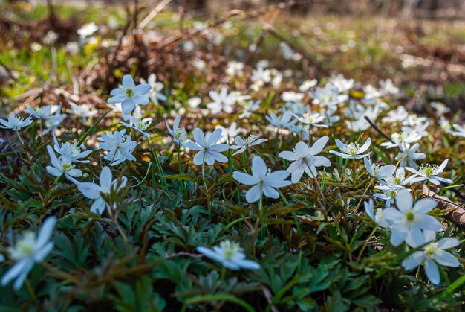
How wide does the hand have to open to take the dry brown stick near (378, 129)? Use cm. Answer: 0.4
